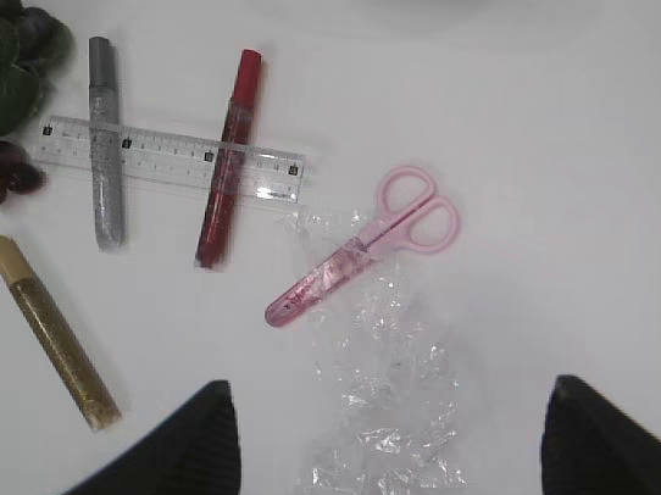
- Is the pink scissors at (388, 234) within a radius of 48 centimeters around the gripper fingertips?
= yes
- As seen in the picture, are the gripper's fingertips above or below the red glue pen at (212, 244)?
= below
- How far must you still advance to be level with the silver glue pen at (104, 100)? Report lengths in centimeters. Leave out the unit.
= 27.2
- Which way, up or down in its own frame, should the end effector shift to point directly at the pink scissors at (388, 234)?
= down
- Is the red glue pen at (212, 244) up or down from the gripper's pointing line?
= down
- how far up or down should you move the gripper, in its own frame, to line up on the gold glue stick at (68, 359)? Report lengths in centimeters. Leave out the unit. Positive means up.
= -11.1
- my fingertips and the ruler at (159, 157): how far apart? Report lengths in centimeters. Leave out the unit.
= 27.6
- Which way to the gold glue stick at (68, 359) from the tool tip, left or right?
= left
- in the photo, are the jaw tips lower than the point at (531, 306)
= yes
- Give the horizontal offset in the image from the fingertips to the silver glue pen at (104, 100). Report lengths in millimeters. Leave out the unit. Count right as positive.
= -162
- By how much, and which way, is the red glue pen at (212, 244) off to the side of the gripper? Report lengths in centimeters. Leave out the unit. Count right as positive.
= -9.5
